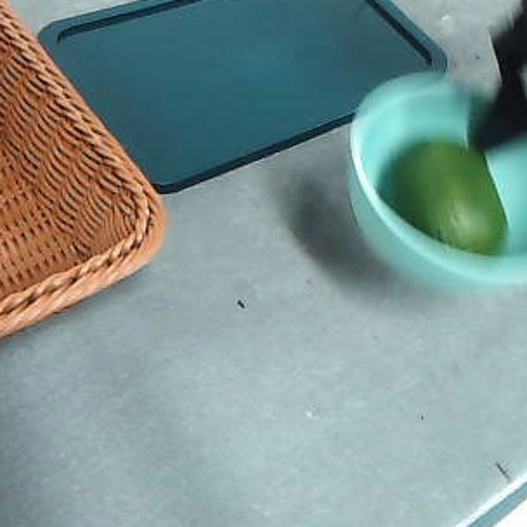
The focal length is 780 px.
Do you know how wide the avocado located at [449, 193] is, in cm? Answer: 5.5 cm
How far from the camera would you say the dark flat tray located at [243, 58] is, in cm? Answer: 55.4 cm
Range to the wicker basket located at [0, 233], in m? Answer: 0.423 m
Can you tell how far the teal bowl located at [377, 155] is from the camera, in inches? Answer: 16.8 in
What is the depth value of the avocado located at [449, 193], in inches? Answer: 16.1 in
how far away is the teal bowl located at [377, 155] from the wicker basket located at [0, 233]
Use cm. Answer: 20.7 cm
